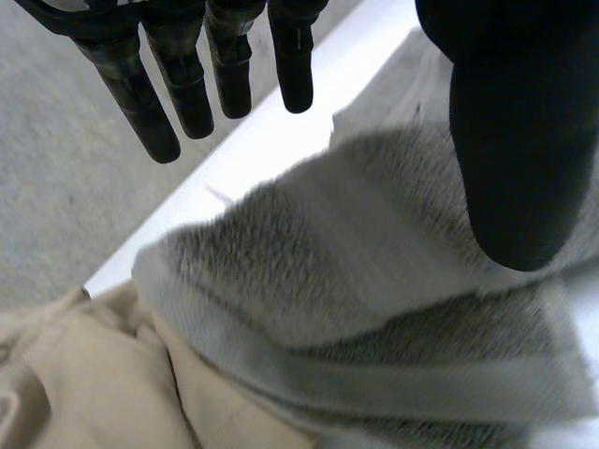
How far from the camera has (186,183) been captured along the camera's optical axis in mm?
620

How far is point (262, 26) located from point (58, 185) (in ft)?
1.445

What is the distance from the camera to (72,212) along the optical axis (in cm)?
55.0

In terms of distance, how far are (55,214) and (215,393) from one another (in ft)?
1.665

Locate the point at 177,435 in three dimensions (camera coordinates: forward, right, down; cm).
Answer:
(14.0, -4.7, 8.0)

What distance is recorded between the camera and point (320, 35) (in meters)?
0.745

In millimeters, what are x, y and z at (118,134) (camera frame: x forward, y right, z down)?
(568, -283, -146)

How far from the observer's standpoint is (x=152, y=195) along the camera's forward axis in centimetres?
61.2

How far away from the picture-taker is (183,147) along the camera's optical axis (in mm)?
629

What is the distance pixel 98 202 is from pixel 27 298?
172 millimetres

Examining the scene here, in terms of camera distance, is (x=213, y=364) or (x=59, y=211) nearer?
(x=213, y=364)

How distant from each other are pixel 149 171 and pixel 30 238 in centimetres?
19.4

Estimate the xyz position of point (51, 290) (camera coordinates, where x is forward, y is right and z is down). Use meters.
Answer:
(0.552, -0.376, 0.095)

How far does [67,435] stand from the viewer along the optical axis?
131 millimetres

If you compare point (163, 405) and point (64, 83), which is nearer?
point (163, 405)

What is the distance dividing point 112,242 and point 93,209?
0.200 feet

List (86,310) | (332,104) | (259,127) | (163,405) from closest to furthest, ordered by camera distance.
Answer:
(163,405) < (86,310) < (332,104) < (259,127)

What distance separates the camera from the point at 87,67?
0.531 meters

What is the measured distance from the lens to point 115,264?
0.555 m

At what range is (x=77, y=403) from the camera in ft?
0.462

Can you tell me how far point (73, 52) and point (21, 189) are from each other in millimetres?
208

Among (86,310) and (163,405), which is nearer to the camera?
(163,405)

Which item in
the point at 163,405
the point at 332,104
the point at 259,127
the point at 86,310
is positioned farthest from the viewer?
the point at 259,127
